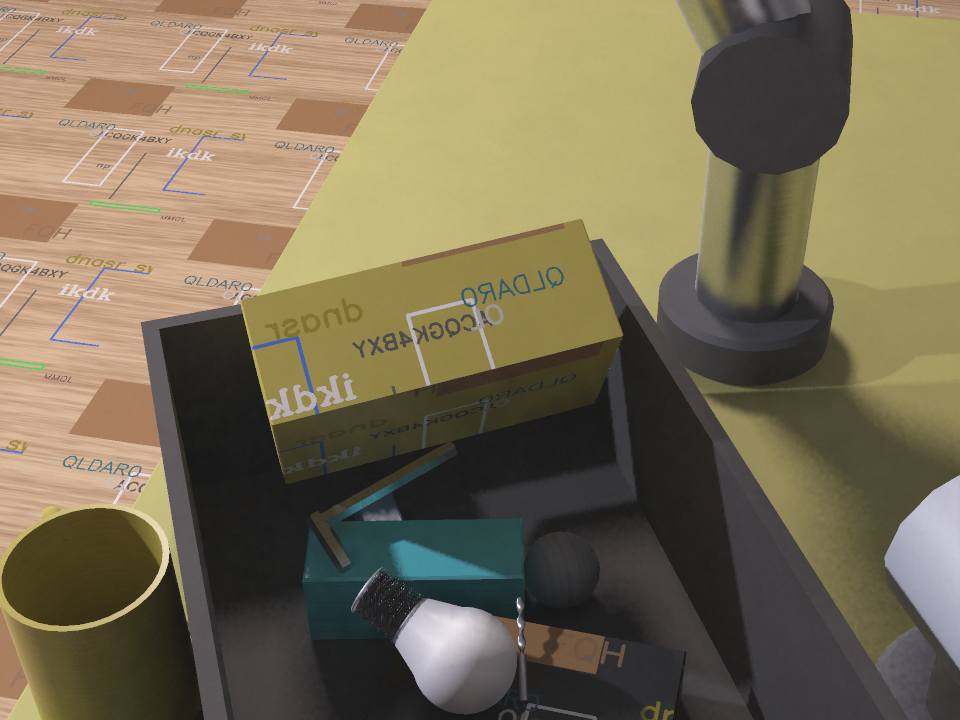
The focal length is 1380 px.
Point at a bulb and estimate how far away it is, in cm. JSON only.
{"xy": [442, 644], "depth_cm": 60.8}
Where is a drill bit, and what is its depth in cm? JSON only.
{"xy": [522, 655], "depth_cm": 64.8}
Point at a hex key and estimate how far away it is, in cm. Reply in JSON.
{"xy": [367, 496], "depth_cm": 70.0}
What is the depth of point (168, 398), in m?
0.69
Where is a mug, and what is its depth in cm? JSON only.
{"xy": [93, 585], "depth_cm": 68.4}
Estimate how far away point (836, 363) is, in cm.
88.6
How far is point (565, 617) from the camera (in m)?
0.72
